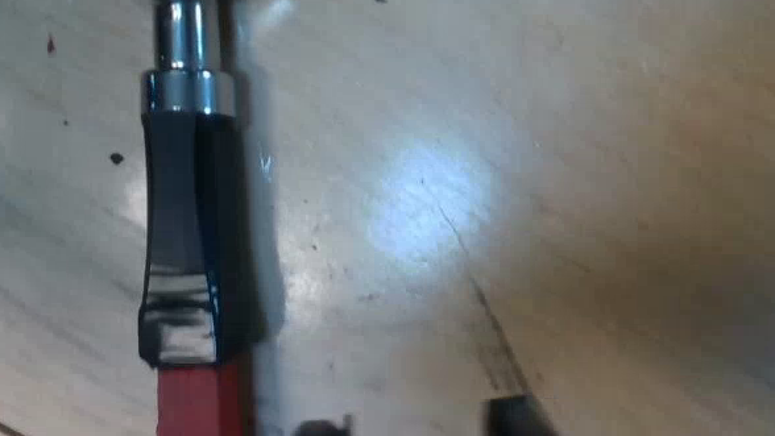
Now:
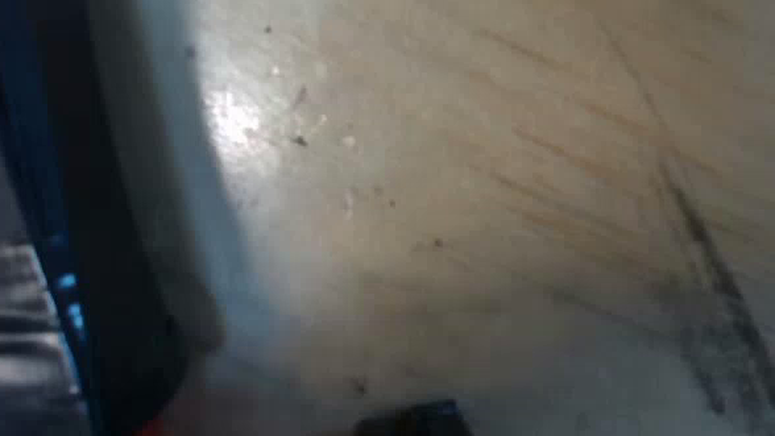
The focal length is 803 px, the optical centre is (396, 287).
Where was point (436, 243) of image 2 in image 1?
[370, 297]
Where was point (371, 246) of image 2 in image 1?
[340, 297]
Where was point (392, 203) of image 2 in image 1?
[351, 277]
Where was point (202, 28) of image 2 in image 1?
[278, 198]
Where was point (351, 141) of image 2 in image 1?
[335, 249]
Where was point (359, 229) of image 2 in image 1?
[336, 288]
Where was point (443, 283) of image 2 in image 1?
[372, 316]
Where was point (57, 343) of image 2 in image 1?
[206, 314]
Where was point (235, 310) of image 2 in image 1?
[276, 323]
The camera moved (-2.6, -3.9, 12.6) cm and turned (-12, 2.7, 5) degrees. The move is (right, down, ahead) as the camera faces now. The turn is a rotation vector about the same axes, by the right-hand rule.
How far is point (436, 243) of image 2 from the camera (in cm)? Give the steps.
Match in image 1: (370, 297)
Lens distortion: small
With the camera's turn undone = (370, 297) rotated by (12, -2.7, -5) degrees = (325, 131)
Disparity in y = 131 − 243 = -112 px
Pixels from centre = 131 − 287 = -156 px
Depth = (focal length × move down − pixels from centre × move ahead) / disparity = (803 × (-3.9) − (-156) × 12.6) / (-112) = (-3131.7 − (-1965.6)) / (-112) = -1166.1 / (-112) = 10.4 cm
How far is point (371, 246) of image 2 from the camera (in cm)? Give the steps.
Match in image 1: (340, 297)
Lens distortion: small
With the camera's turn undone = (340, 297) rotated by (12, -2.7, -5) degrees = (294, 133)
Disparity in y = 133 − 246 = -113 px
Pixels from centre = 133 − 287 = -154 px
Depth = (focal length × move down − pixels from centre × move ahead) / disparity = (803 × (-3.9) − (-154) × 12.6) / (-113) = (-3131.7 − (-1940.4)) / (-113) = -1191.3 / (-113) = 10.5 cm
